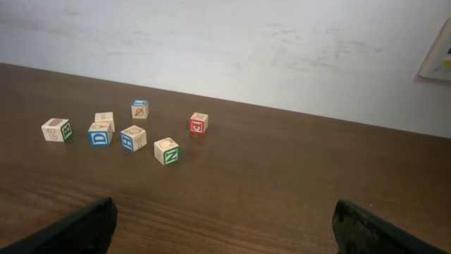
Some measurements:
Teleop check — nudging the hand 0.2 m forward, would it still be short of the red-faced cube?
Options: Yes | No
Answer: Yes
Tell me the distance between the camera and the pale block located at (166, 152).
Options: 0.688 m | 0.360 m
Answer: 0.360 m
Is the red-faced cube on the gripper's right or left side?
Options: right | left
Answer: left
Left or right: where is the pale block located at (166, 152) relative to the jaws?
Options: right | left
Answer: left
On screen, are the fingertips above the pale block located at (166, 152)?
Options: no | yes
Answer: no
